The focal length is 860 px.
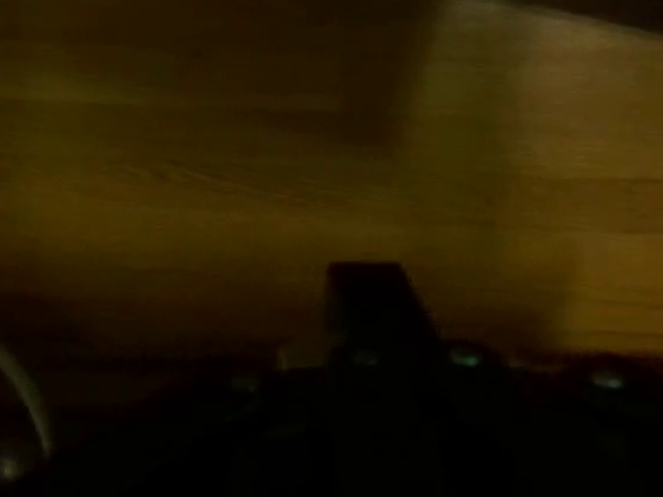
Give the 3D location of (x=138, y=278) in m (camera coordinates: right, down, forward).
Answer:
(-0.202, 0.032, 0.888)

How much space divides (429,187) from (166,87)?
286mm

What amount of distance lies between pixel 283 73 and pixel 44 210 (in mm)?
279

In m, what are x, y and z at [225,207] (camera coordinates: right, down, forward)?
(-0.109, -0.042, 0.878)

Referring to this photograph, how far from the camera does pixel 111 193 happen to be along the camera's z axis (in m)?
0.857

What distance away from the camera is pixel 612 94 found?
903mm

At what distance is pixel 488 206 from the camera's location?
0.918 meters

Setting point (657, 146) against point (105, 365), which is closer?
point (105, 365)

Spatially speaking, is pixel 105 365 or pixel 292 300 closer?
pixel 105 365

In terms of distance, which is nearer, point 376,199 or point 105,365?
point 105,365

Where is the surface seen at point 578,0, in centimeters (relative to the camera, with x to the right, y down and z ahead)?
(23.7, -24.2, 87.0)

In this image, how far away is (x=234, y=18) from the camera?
82.5cm

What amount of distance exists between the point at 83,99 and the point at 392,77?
0.307m

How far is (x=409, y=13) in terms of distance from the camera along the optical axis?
0.848m

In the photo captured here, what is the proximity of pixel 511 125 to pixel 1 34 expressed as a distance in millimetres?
513

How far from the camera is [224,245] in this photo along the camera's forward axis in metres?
0.890

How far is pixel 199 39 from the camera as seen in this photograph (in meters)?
0.825

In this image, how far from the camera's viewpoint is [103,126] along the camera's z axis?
32.89 inches

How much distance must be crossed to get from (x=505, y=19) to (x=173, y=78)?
1.081 feet

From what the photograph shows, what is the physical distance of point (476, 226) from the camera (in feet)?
3.028

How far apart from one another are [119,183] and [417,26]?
0.333 metres
